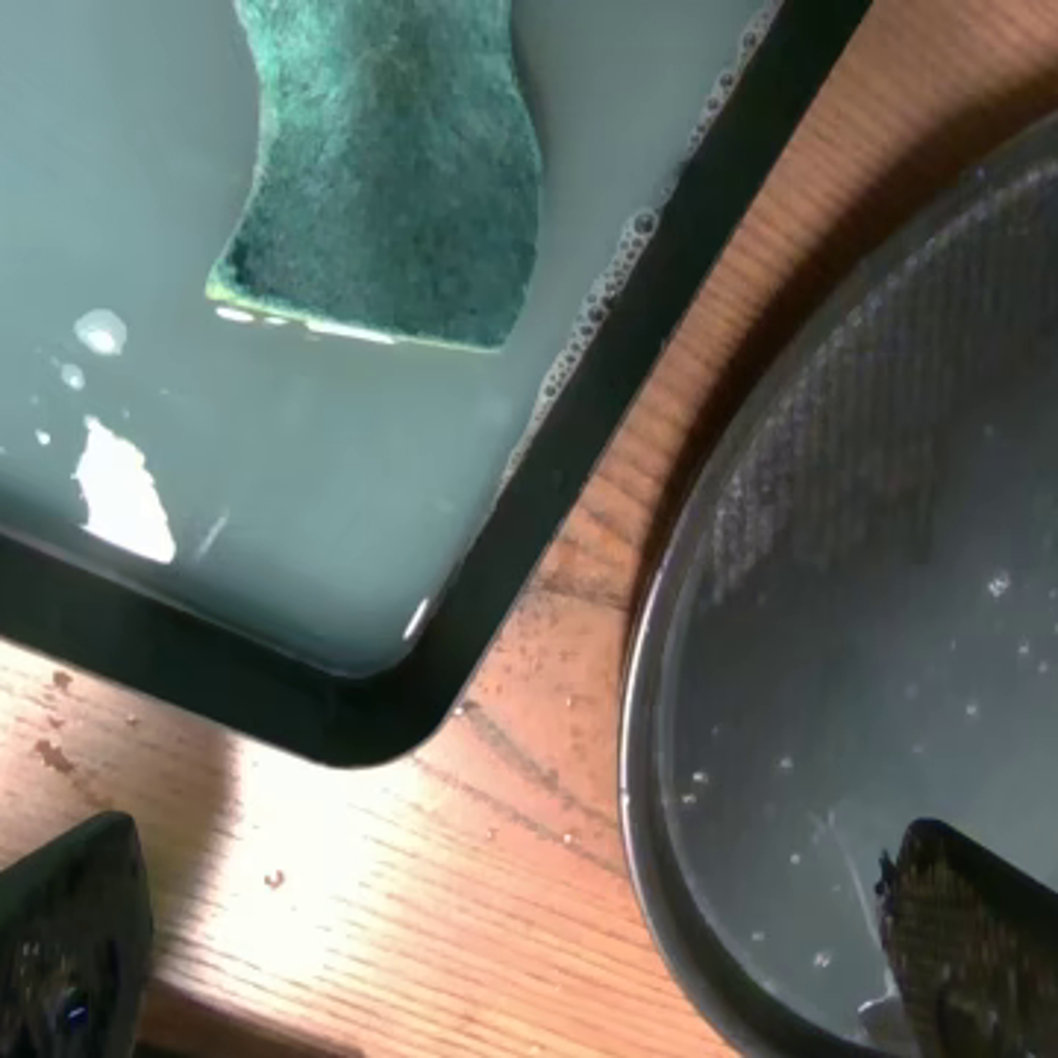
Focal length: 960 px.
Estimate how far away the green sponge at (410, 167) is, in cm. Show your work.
Physical span ~ 5.9 cm
Edge pixels: (258, 154), (542, 179)
Apparent span = sqrt((542 - 258)**2 + (179 - 154)**2) = 285 px
Distance = focal length * physical span / apparent span = 960 * 5.9 / 285 = 19.9 cm
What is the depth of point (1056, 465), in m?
0.27
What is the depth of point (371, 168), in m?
0.20
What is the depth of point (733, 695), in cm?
28.1
